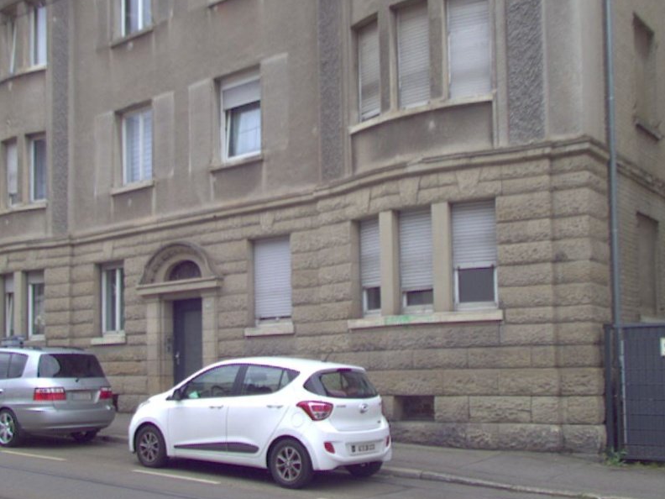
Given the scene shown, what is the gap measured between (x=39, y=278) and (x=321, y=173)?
8.27 m

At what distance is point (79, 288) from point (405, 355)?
8.80 metres

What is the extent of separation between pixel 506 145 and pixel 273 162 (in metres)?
4.60

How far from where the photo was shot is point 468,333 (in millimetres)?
12568

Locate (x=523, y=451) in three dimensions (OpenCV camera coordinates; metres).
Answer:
(2.70, 2.79, 12.04)

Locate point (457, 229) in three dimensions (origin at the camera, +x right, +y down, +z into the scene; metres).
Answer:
(1.87, -0.27, 13.05)

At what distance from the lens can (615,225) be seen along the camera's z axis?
42.3 ft

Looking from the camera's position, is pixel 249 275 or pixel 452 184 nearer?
pixel 452 184

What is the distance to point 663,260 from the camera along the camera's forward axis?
15.1 m

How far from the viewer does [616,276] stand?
12.9 m

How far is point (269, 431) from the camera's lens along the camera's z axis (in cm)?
961

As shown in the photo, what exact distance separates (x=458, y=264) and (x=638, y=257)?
10.0 ft

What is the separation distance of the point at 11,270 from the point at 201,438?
10956mm

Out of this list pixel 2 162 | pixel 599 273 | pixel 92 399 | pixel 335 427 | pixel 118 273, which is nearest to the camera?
pixel 335 427

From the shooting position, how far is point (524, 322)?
40.5ft

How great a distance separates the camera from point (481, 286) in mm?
18814

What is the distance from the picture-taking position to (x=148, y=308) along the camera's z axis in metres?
17.1

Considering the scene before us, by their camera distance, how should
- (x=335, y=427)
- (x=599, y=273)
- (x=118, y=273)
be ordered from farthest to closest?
(x=118, y=273)
(x=599, y=273)
(x=335, y=427)

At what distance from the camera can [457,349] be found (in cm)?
1260

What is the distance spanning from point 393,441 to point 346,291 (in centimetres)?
412

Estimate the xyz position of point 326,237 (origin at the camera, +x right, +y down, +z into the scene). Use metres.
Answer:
(-0.12, -0.19, 14.56)

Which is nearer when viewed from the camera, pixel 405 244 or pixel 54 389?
pixel 54 389

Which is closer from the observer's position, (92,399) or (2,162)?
(92,399)
